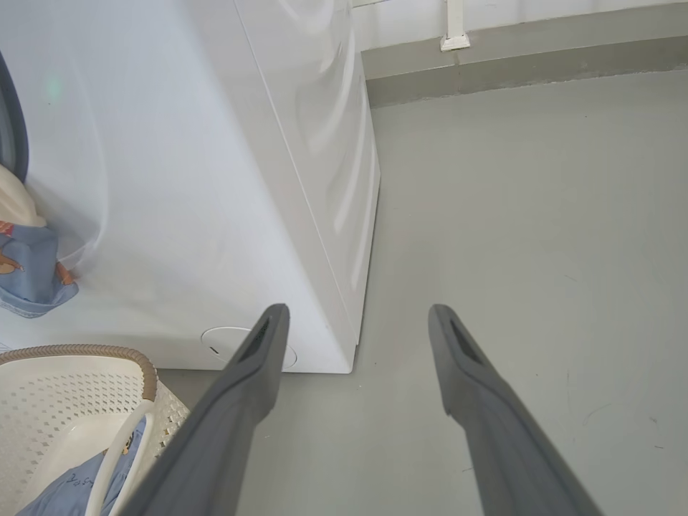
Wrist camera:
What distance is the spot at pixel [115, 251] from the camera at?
roughly 0.267m
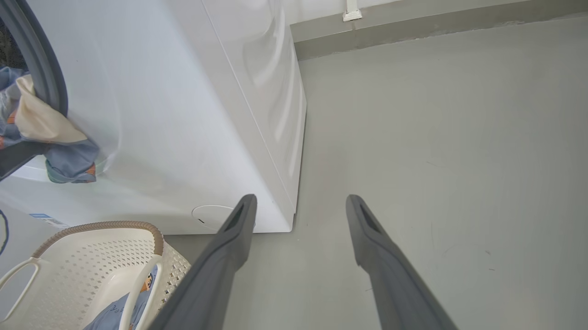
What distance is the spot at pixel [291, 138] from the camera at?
roughly 0.428m
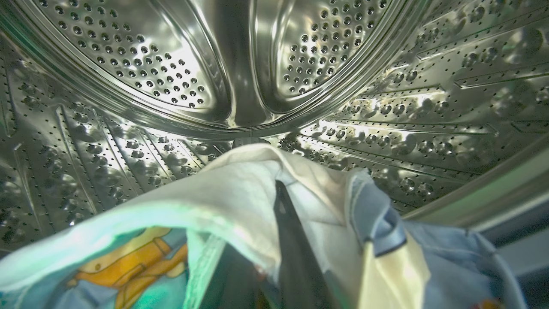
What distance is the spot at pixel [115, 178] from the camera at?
roughly 0.262m
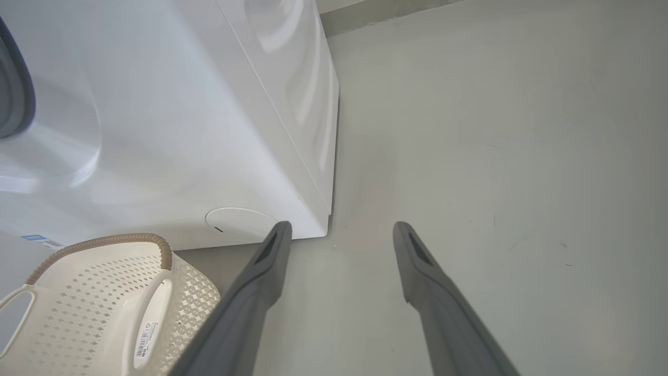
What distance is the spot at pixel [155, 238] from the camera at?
roughly 0.307m
